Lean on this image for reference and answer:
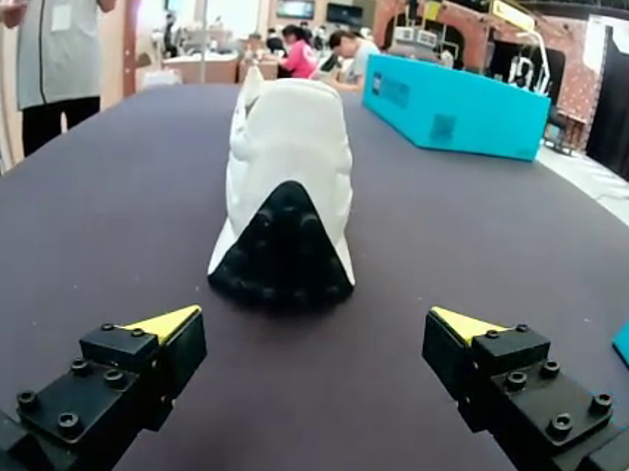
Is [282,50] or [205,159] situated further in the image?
[282,50]

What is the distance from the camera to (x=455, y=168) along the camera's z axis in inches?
16.30

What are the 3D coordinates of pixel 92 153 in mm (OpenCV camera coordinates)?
(-312, -104, 342)

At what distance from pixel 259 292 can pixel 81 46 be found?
1.140 m

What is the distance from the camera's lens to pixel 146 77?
6.065 feet

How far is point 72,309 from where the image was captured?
0.147 m

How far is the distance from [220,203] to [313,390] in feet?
0.621

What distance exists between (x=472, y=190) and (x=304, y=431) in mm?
341

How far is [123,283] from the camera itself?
17.5 centimetres

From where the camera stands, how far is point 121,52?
3199 mm

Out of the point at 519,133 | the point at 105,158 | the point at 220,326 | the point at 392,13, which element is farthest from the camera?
the point at 392,13

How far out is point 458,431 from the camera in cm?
11.7

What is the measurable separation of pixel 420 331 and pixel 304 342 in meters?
0.069

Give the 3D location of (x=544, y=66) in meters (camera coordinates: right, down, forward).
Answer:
(3.764, -2.600, 3.441)

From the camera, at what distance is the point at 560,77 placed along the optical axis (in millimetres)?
3972

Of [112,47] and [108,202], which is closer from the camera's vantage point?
[108,202]

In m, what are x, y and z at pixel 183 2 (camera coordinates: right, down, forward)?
(-1.900, -3.242, 3.184)

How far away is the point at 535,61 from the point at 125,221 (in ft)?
19.405

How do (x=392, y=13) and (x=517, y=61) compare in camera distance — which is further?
(x=392, y=13)

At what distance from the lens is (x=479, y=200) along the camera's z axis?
1.090ft

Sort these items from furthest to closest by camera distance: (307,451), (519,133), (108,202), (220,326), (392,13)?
(392,13) > (519,133) > (108,202) > (220,326) > (307,451)

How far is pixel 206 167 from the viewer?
0.335 m

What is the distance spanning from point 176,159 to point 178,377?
32.0cm
